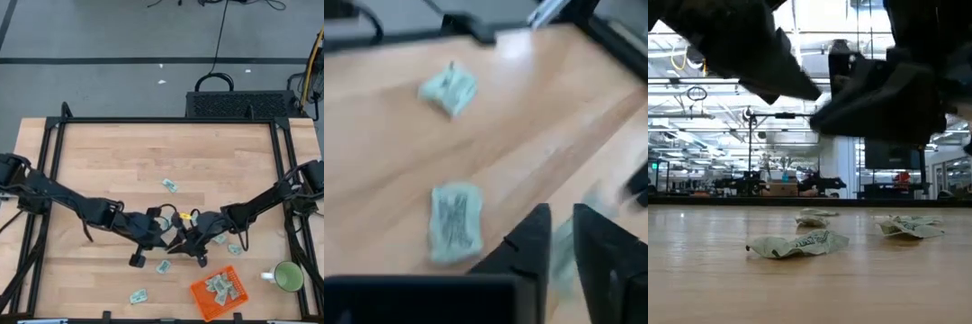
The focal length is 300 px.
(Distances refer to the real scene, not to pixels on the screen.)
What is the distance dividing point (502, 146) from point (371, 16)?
14.8 centimetres

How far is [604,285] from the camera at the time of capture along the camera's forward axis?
0.068 metres

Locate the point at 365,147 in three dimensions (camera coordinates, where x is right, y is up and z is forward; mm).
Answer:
(-70, 8, 188)

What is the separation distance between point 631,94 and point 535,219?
36.7cm

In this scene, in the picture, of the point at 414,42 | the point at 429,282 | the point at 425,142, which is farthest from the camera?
the point at 414,42

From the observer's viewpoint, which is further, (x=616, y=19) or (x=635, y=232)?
(x=616, y=19)

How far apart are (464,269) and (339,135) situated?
4.23 inches

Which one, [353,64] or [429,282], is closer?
[429,282]

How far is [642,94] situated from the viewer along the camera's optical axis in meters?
0.401

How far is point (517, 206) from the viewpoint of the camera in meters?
0.196

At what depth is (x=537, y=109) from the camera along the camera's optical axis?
277mm

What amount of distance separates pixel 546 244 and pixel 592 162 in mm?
201

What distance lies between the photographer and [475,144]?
0.220 meters

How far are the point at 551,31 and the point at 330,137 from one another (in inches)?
13.53

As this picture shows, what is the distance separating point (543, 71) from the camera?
332 millimetres

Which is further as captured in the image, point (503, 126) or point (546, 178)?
point (503, 126)

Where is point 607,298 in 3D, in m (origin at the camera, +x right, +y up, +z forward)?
(0.029, -0.033, 0.067)

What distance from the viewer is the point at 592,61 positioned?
15.98 inches

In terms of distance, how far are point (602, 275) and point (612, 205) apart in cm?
17.5

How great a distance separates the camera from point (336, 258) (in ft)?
0.472

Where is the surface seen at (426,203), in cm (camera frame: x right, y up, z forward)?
(-3.3, -2.4, 17.6)

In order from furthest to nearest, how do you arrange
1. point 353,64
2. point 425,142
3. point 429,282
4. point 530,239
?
point 353,64
point 425,142
point 530,239
point 429,282

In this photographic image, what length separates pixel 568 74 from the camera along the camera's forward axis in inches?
13.83
